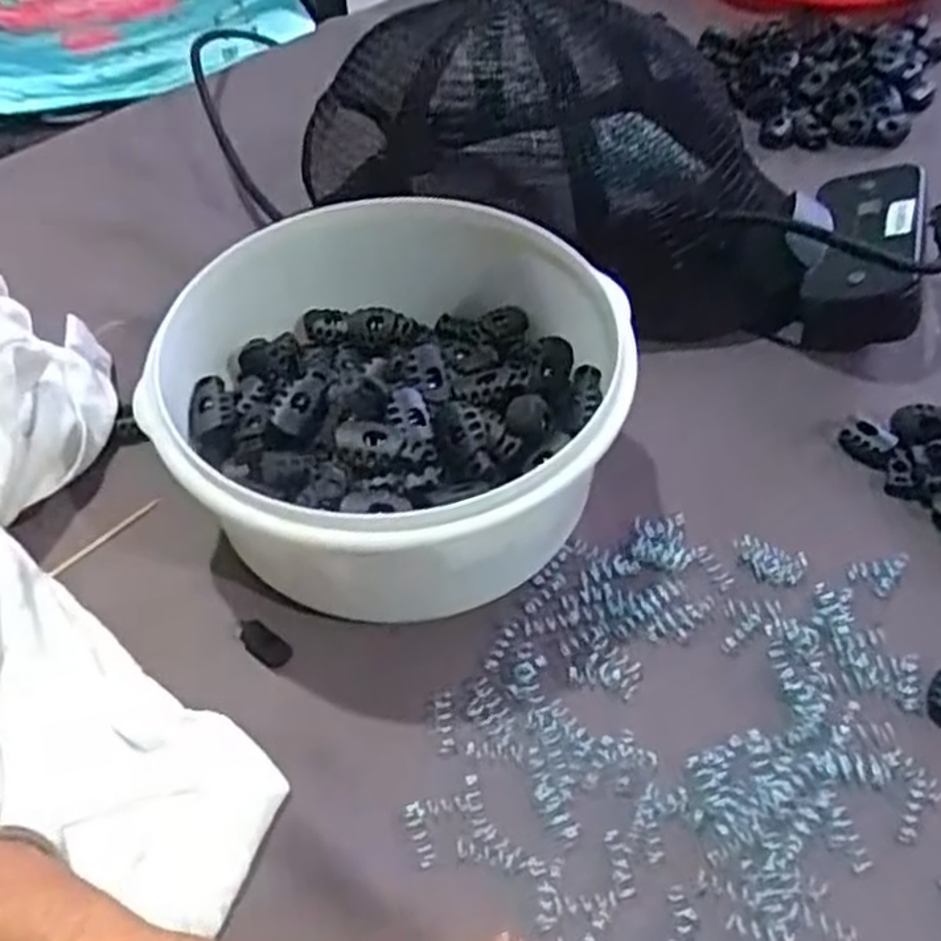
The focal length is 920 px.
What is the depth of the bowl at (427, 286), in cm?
34.0
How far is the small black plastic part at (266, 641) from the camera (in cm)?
32.3
